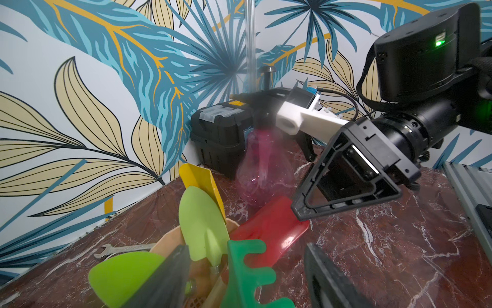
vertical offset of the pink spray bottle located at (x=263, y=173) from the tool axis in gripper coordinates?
5.4 inches down
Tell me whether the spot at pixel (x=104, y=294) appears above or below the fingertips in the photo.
below
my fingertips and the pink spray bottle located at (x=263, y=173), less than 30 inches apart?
yes
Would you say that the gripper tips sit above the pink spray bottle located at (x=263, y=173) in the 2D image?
no
